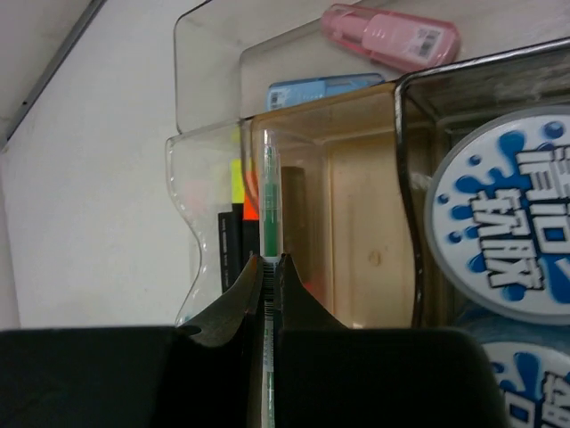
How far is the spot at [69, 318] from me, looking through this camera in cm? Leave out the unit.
50.0
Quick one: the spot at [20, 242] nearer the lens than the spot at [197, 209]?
nope
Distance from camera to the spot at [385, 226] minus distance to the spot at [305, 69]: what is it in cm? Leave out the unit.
-3.5
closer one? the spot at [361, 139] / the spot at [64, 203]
spot at [361, 139]
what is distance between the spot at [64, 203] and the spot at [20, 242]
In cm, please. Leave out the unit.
21.2
